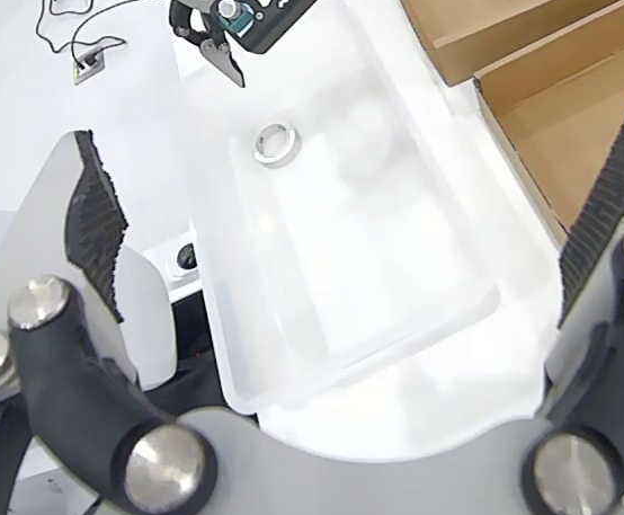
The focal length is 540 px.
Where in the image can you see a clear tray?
(358,251)

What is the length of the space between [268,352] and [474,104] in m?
0.284

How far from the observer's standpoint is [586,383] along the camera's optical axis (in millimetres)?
70

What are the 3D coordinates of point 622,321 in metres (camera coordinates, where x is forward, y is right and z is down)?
(0.071, 0.040, 0.009)

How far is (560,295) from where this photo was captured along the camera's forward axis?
419 millimetres

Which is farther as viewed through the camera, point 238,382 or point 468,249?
point 468,249

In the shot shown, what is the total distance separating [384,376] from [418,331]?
0.140ft

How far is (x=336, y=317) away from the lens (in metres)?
0.487

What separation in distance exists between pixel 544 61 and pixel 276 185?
28.0cm

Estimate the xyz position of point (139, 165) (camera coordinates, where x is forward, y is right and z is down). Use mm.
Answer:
(1626, -511, -267)

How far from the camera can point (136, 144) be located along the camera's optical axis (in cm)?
165.6

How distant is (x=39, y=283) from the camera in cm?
9.1

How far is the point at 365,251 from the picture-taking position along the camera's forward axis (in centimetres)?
49.1

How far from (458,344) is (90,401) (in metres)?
0.395

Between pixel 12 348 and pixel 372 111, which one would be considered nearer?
pixel 12 348

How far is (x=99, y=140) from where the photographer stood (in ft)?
5.674

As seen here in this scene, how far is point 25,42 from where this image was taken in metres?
2.052

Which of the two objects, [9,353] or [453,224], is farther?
[453,224]
